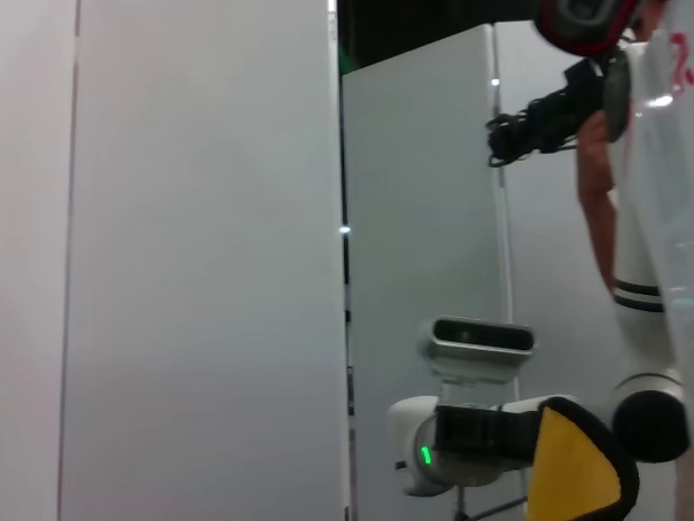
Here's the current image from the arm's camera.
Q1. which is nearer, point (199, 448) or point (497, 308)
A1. Point (199, 448).

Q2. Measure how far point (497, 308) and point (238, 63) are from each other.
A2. 0.700 m.

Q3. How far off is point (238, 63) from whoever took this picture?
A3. 0.993 m.

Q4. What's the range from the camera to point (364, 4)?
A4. 4.021 m.

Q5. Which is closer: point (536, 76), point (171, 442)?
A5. Point (171, 442).

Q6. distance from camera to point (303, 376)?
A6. 0.917 m.

